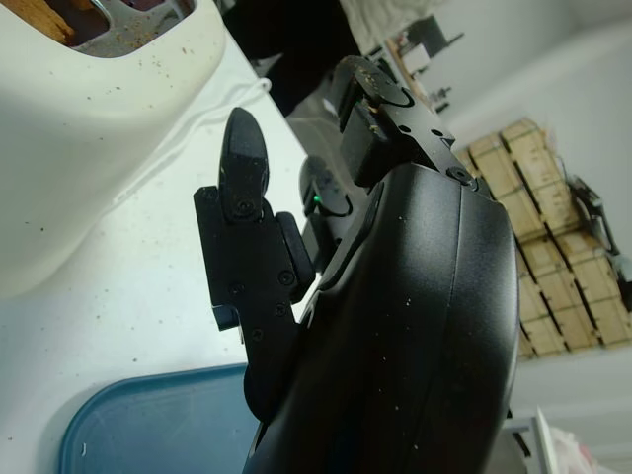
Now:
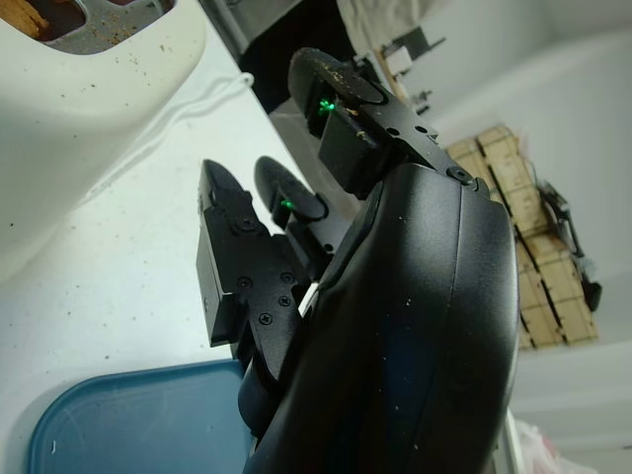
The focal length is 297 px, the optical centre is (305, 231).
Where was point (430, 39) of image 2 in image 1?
[447, 34]
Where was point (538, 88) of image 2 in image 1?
[564, 80]
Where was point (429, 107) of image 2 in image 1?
[448, 104]
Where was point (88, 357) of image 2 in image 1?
[117, 360]
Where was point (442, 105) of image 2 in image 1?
[462, 101]
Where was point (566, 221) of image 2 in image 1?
[599, 217]
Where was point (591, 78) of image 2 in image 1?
[618, 68]
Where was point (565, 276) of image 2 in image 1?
[600, 275]
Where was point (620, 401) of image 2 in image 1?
out of view
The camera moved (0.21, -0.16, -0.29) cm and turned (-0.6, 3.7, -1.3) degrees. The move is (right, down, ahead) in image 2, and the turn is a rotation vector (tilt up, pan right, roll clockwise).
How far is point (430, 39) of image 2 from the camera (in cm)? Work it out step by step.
Match in image 1: (447, 34)
Lens distortion: small
With the camera's turn undone = (447, 34) rotated by (0.6, -3.7, 1.3) degrees = (429, 38)
Shift in x = 429 - 430 = -1 px, too small to triangulate
Depth ≈ 293.5 cm
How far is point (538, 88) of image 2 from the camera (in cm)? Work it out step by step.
Match in image 1: (564, 80)
Lens distortion: small
With the camera's turn undone = (564, 80) rotated by (0.6, -3.7, 1.3) degrees = (536, 89)
Shift in x = 536 - 538 = -2 px, too small to triangulate
Depth ≈ 262.7 cm
